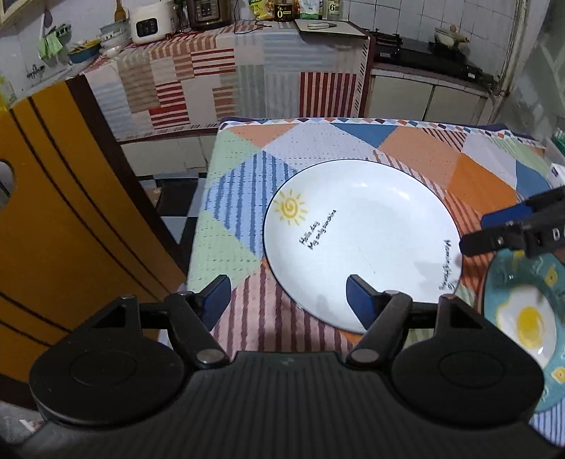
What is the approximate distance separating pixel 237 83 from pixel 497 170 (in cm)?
99.5

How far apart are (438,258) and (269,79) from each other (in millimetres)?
1011

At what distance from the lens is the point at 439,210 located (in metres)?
0.253

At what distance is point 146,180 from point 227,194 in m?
1.303

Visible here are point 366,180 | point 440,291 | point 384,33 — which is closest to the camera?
point 440,291

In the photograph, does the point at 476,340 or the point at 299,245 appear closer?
the point at 476,340

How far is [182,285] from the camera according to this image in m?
0.522

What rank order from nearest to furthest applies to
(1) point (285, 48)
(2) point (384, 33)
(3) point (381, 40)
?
(1) point (285, 48), (3) point (381, 40), (2) point (384, 33)

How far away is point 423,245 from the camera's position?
0.250 metres

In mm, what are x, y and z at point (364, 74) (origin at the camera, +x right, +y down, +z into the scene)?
(341, -627, 986)

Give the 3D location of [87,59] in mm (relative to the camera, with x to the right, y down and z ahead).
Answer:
(-1059, -854, 904)

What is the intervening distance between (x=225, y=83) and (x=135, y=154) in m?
0.628

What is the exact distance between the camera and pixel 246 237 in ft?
0.894

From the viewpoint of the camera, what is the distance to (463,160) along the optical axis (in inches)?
14.07

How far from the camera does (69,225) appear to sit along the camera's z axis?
0.256 metres

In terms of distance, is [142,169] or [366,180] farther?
[142,169]

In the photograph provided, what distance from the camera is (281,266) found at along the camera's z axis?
22.3cm

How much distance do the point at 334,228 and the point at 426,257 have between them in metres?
0.102

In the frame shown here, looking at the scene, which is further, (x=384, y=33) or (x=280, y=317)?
(x=384, y=33)

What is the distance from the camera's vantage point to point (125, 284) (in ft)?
1.187

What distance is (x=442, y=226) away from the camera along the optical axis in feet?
0.805

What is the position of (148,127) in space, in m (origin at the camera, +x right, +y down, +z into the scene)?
(-0.666, -0.442, 1.105)

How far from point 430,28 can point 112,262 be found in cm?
181.2
